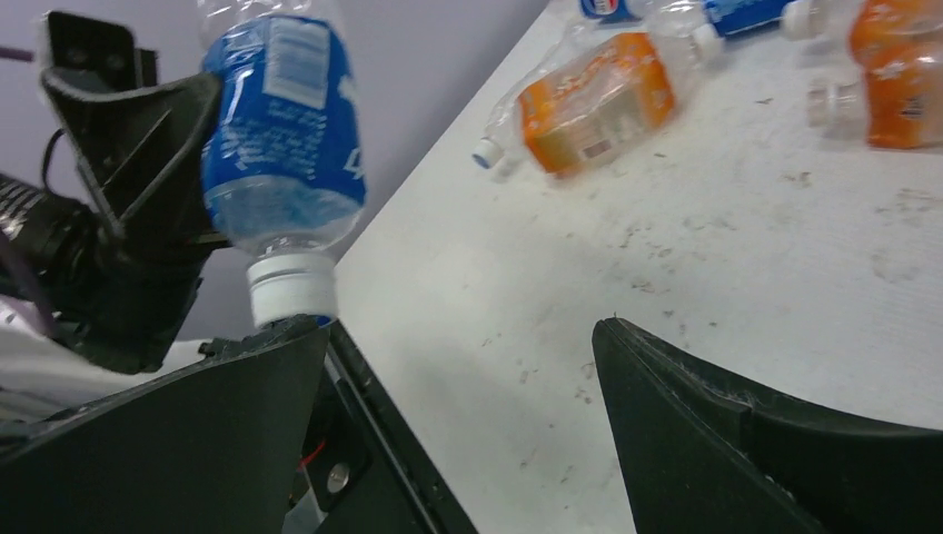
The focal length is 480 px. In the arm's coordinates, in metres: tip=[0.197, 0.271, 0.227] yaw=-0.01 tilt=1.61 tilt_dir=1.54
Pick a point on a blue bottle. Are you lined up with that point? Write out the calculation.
Blue bottle: pixel (283, 171)
Spot straight below the gripper: (697, 503)
Gap right in the image ≈ -0.038 m
Gap up in the image ≈ 0.054 m
Image right, in the arm's axes = (cos(yaw), sin(yaw)) = (cos(-0.01), sin(-0.01)) = (1.000, -0.010)
Image up, in the arm's axes = (-sin(yaw), cos(yaw)) = (0.010, 1.000)
Move = gap right · image right + gap up · image up = -0.038 · (1.000, -0.010) + 0.054 · (0.010, 1.000) = (-0.037, 0.054) m
New position = tip + move = (0.197, 0.271) + (-0.037, 0.054) = (0.160, 0.325) m
Length of the move = √((-0.037)² + 0.054²) = 0.065 m
Lined up (within 0.02 m)? 0.065 ≥ 0.02, so no
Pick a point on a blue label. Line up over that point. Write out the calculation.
Blue label: pixel (286, 130)
Spot straight below the gripper: (697, 503)
Gap right in the image ≈ -0.033 m
Gap up in the image ≈ 0.067 m
Image right, in the arm's axes = (cos(yaw), sin(yaw)) = (cos(-0.01), sin(-0.01)) = (1.000, -0.010)
Image up, in the arm's axes = (-sin(yaw), cos(yaw)) = (0.010, 1.000)
Move = gap right · image right + gap up · image up = -0.033 · (1.000, -0.010) + 0.067 · (0.010, 1.000) = (-0.032, 0.067) m
New position = tip + move = (0.197, 0.271) + (-0.032, 0.067) = (0.165, 0.338) m
Length of the move = √((-0.032)² + 0.067²) = 0.074 m
Already lined up (within 0.02 m)? 0.074 ≥ 0.02, so no
